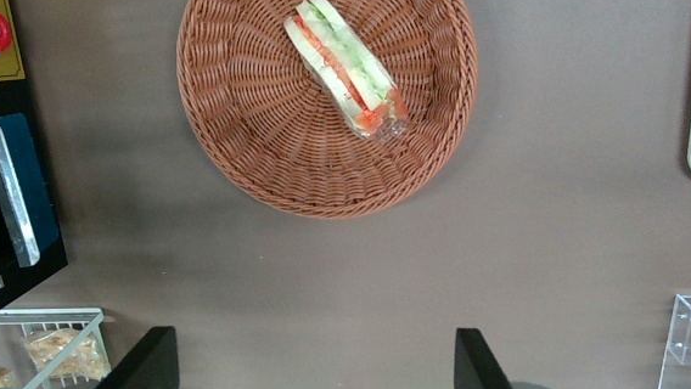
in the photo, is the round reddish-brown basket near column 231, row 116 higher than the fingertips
Yes.
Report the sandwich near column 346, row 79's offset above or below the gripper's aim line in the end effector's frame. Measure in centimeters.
The gripper's vertical error to the sandwich near column 346, row 79, expressed in its own frame, is 10.0 cm up.
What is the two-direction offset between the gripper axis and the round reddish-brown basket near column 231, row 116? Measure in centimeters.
It's 12.0 cm to the left and 6.7 cm up in the gripper's frame.
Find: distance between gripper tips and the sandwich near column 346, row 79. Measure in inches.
It measures 10.8 in.
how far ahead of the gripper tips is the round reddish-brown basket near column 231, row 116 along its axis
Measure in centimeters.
The round reddish-brown basket near column 231, row 116 is 36.6 cm ahead.
